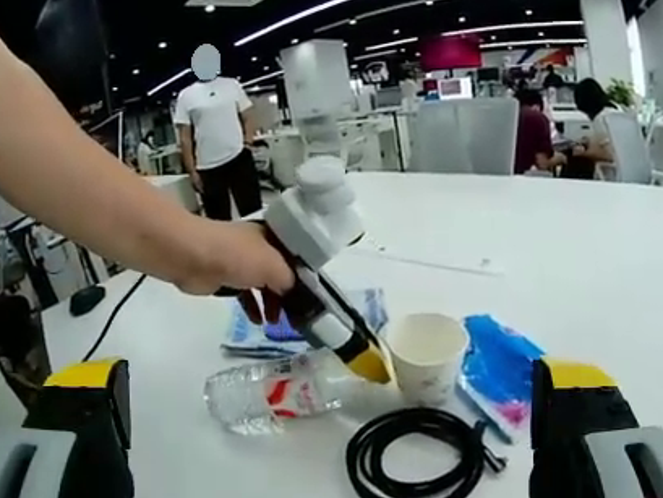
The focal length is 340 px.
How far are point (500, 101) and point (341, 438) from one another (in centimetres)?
113.4

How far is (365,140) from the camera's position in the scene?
3.382 metres

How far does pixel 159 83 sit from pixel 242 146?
13.119 ft

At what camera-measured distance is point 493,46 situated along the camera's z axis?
15.603 feet

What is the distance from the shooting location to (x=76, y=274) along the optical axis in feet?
5.618

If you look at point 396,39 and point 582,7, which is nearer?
point 582,7

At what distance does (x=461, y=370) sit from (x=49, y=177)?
0.382m

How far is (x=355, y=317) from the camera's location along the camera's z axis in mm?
316

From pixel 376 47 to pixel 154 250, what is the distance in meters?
5.996

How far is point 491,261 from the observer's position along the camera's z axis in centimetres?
53.9

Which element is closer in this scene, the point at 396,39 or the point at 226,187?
the point at 226,187

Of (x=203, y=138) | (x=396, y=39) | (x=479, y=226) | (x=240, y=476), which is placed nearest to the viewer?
(x=240, y=476)

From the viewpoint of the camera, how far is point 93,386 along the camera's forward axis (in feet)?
0.251

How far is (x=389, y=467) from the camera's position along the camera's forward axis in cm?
25.3

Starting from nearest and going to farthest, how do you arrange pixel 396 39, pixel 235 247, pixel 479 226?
1. pixel 235 247
2. pixel 479 226
3. pixel 396 39

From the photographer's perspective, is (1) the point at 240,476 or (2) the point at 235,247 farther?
(1) the point at 240,476

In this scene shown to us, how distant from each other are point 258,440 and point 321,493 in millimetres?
89

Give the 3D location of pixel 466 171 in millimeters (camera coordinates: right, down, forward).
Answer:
(481, -267, 1135)

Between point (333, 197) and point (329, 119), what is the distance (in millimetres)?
3247

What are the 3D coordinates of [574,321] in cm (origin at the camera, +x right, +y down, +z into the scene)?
(31.3, 10.3, 35.7)

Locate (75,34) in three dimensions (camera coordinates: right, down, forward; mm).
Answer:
(-654, -522, 560)

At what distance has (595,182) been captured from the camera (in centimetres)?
79.5

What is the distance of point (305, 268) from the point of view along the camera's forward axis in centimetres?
26.7
